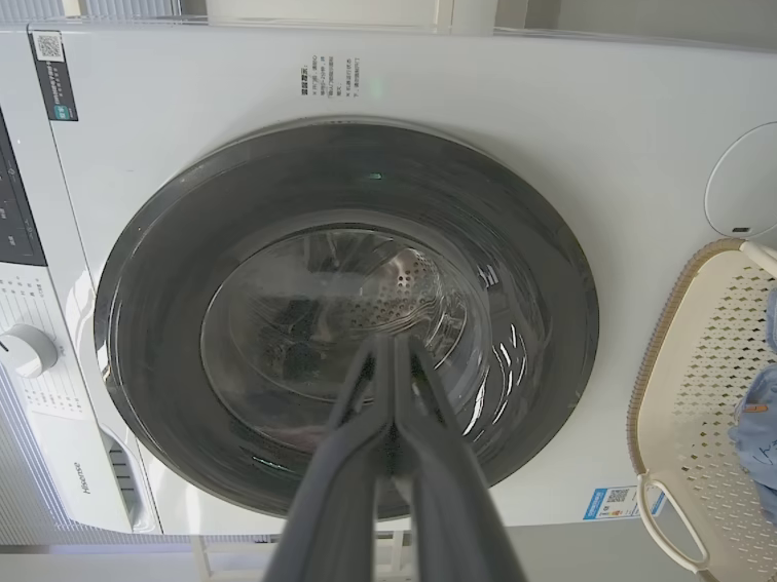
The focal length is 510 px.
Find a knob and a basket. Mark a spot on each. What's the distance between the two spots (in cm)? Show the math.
Knob: pixel (29, 352), depth: about 48.3 cm
Basket: pixel (687, 409), depth: about 53.8 cm
Difference across the image: about 67.2 cm
Depth difference = 53.8 - 48.3 = 5.5 cm
Total distance = sqrt(difference across the image^2 + depth difference^2) = sqrt(67.2^2 + 5.5^2) = 67.4 cm
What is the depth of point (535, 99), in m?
0.398
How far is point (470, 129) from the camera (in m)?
0.407
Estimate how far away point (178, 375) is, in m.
0.497
